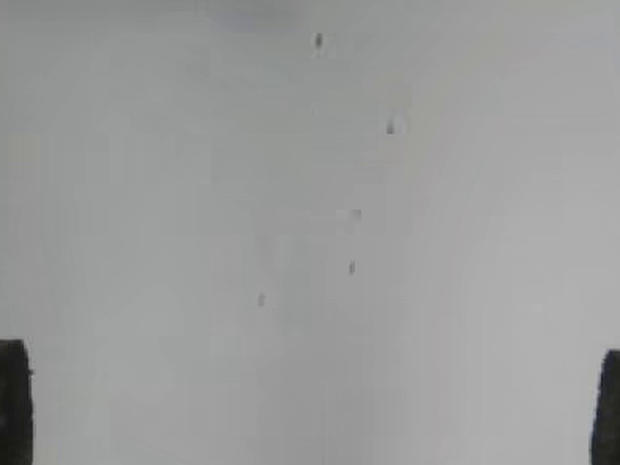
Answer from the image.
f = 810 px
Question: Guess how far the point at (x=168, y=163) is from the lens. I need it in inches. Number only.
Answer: 12

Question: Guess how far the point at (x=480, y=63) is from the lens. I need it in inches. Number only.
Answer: 11

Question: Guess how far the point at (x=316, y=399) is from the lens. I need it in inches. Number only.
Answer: 13

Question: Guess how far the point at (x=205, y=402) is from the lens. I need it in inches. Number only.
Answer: 13

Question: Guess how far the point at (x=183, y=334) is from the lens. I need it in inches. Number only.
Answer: 13

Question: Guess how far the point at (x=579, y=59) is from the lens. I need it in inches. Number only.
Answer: 11

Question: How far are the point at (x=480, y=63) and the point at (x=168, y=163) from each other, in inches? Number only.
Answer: 5

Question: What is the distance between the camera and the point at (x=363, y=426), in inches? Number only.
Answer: 13

